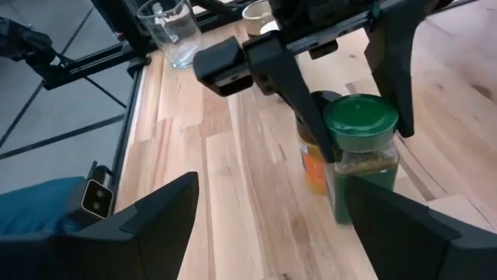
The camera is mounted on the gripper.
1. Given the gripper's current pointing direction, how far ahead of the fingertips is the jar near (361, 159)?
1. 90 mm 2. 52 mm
2.
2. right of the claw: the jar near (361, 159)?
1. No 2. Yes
2.
